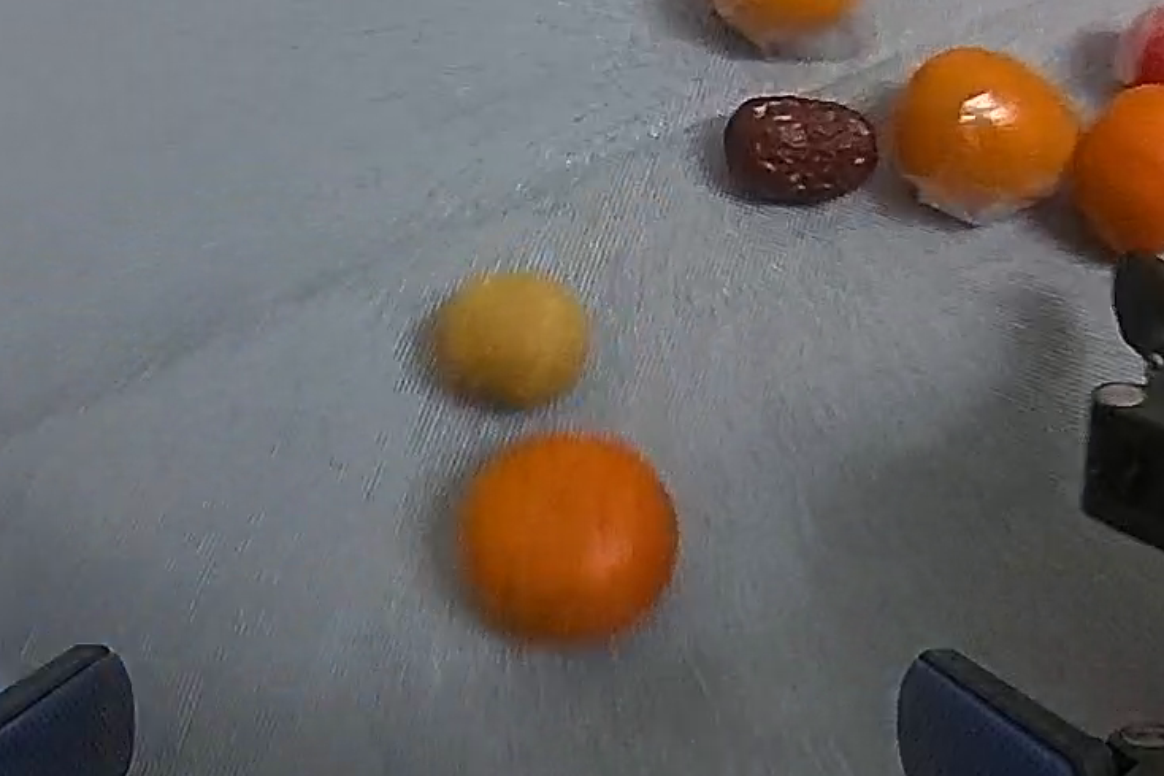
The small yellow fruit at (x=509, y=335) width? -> 30mm.
